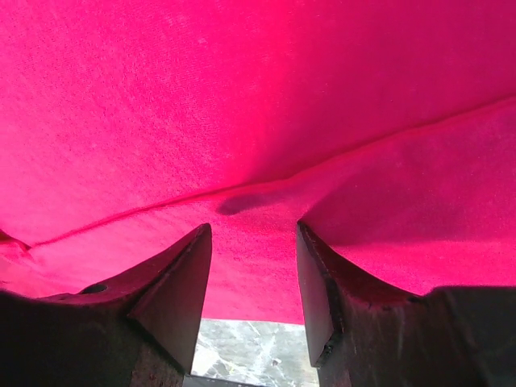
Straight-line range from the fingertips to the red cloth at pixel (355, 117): 7 cm.
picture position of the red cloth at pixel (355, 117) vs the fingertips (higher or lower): Higher.
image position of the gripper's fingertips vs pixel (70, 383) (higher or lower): Higher.
